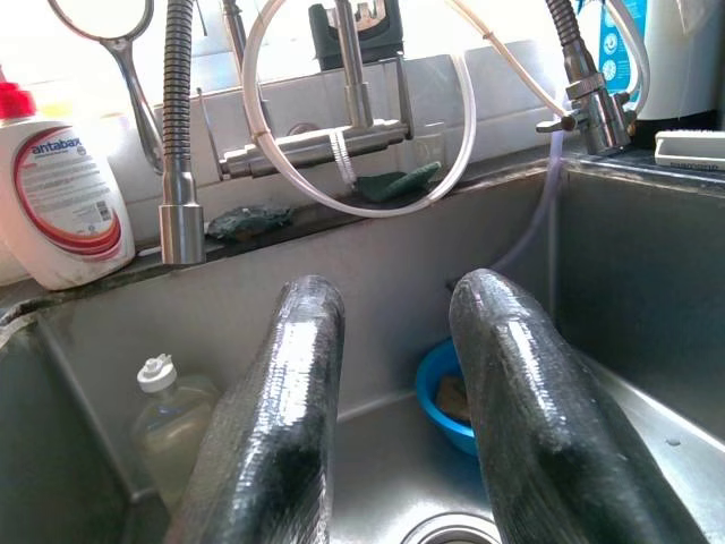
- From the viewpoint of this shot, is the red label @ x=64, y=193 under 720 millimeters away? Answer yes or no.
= yes
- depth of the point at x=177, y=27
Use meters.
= 0.238
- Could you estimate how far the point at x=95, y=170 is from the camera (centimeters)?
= 37.0
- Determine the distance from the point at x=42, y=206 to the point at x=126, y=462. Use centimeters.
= 23.8
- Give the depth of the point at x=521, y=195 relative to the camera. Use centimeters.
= 47.7
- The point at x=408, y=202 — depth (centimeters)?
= 42.7
